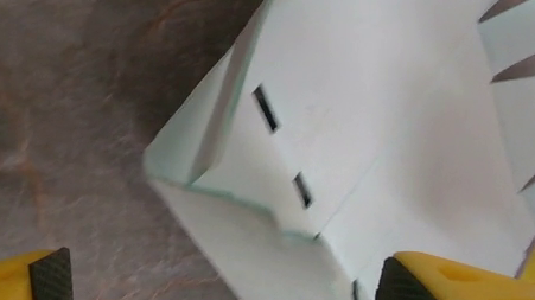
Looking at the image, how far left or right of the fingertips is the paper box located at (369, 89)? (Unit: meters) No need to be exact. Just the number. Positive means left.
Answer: -0.06
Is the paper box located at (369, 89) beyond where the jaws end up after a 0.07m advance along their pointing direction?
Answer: yep
